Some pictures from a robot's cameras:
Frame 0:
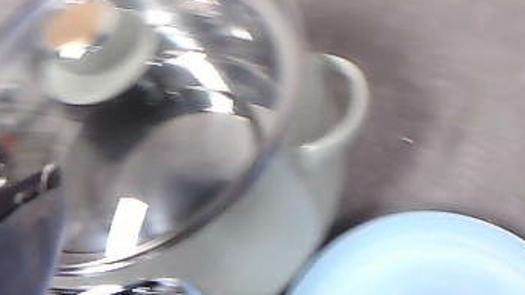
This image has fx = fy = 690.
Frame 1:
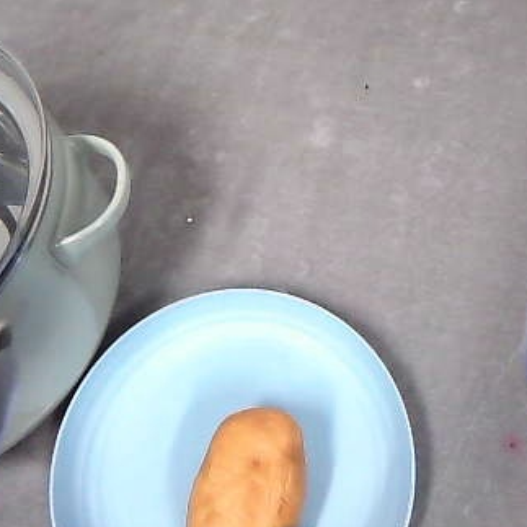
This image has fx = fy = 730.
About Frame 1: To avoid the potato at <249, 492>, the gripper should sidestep right.
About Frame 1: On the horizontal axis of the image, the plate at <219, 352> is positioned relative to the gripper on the left.
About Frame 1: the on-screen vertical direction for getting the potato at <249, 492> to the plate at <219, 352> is up
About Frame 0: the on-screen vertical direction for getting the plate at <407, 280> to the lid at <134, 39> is up
